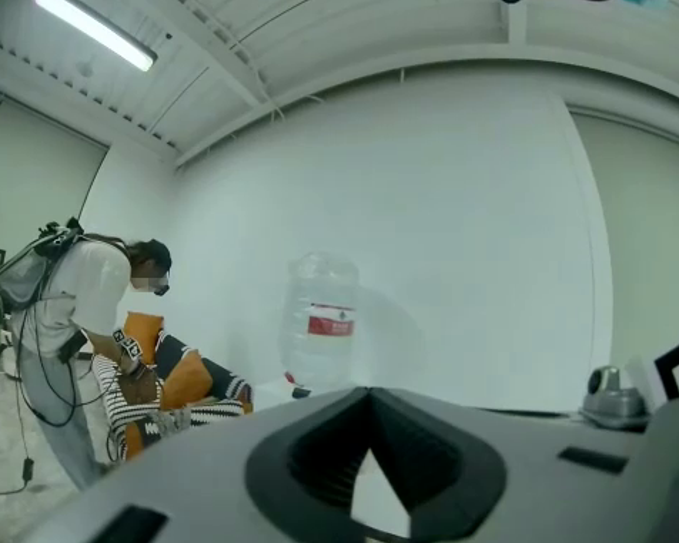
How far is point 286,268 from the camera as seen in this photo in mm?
1211

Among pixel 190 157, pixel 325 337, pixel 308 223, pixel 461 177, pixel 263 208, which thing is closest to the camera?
pixel 325 337

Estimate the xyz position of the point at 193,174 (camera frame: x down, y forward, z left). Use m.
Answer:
(-1.208, 2.385, 1.839)

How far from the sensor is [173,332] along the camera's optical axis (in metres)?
1.759

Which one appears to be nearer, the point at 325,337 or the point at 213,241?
the point at 325,337

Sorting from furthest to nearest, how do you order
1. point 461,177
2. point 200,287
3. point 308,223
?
point 200,287, point 308,223, point 461,177

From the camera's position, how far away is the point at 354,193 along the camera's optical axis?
3.627 feet

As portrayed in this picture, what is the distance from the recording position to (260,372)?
1.141m

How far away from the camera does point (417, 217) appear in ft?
2.962

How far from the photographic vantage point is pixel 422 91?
3.512 ft

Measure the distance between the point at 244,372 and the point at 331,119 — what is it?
1.773m

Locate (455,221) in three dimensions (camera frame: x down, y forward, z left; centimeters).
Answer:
(-21.7, 81.3, -48.1)

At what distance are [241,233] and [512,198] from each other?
64.35 inches

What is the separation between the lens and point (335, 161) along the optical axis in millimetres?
1236

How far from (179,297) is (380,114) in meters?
2.208

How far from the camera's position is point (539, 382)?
512mm

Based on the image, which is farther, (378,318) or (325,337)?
(378,318)

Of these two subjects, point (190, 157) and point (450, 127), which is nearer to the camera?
point (450, 127)

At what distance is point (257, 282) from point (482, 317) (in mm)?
1212

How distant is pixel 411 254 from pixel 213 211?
1803 millimetres

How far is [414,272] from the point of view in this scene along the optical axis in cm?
85.0

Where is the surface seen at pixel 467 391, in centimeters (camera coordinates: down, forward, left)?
(44.3, 63.6, -45.9)

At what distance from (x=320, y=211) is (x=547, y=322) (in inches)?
46.51
